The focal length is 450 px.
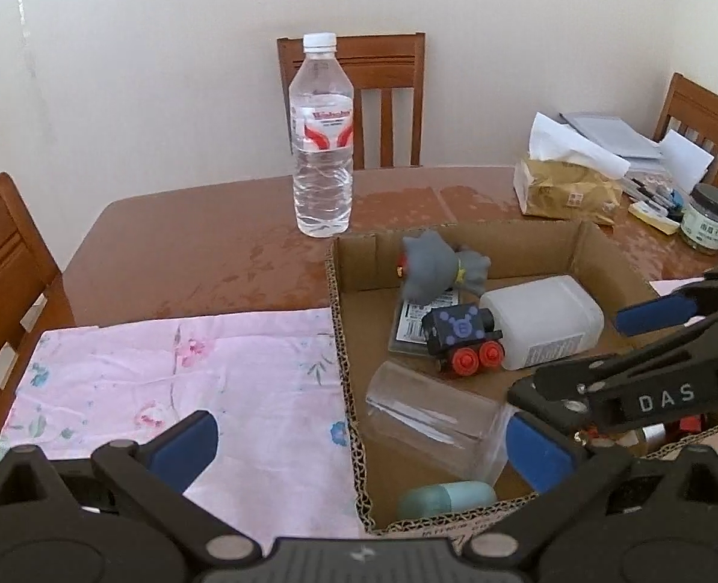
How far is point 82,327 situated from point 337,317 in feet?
0.923

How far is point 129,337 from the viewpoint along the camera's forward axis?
0.367 meters

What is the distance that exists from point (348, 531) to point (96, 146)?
51.26 inches

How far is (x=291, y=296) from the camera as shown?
42.0 centimetres

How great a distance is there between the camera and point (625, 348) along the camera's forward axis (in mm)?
328

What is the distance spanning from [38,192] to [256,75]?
2.648ft

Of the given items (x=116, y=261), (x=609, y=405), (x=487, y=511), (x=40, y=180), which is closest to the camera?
(x=609, y=405)

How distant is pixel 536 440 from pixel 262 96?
3.981ft

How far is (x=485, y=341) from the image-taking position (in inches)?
12.03

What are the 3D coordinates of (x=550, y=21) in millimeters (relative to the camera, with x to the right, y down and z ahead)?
(567, -814, 1072)

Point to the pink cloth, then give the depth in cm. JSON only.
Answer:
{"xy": [174, 368], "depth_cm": 34.2}

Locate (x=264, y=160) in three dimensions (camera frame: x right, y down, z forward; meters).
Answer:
(-0.274, -0.381, 1.247)

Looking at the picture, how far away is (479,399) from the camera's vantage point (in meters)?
0.243

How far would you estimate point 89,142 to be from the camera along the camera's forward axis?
1105 millimetres

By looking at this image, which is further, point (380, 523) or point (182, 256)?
point (182, 256)

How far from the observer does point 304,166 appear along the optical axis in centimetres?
44.7

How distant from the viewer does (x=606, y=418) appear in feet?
0.463
